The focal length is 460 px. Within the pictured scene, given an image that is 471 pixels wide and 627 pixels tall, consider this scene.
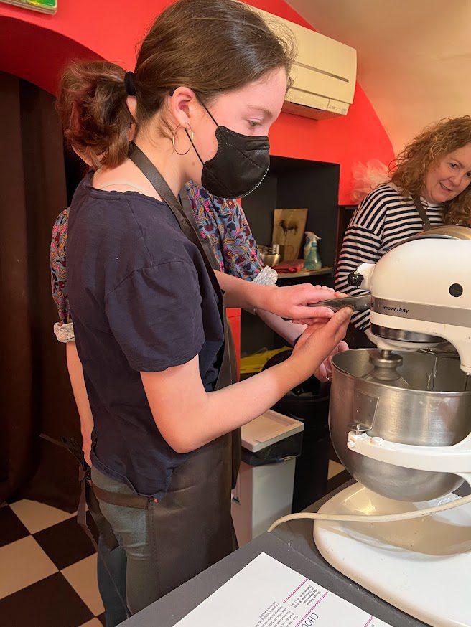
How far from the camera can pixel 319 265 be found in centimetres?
278

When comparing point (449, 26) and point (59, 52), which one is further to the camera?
point (449, 26)

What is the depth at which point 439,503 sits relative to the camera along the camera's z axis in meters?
0.77

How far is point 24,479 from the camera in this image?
7.18 feet

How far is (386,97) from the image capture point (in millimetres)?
2746

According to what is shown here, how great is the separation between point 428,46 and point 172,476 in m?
2.48

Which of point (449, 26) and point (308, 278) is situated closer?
point (449, 26)

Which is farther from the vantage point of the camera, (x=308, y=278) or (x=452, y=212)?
(x=308, y=278)

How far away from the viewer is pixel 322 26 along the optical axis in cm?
240

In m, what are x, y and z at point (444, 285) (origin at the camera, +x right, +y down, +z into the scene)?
(0.27, -0.04, 0.59)

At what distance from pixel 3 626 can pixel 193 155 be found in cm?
173

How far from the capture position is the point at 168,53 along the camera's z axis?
703 millimetres

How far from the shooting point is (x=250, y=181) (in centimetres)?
90

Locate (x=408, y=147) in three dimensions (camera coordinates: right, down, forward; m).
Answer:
(0.69, -0.66, 1.83)

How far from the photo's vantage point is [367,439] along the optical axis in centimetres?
63

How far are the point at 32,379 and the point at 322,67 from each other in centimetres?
201

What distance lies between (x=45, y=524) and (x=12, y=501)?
0.87 ft

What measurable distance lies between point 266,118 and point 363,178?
6.93ft

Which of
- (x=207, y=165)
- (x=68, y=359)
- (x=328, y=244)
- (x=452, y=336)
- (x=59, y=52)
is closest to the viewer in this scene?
(x=452, y=336)

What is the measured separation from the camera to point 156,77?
722 mm

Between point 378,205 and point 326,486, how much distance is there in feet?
4.06

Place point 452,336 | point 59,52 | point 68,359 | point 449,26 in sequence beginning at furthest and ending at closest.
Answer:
point 449,26 > point 59,52 > point 68,359 > point 452,336

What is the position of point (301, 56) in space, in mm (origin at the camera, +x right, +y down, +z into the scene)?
(304, -1192, 2123)
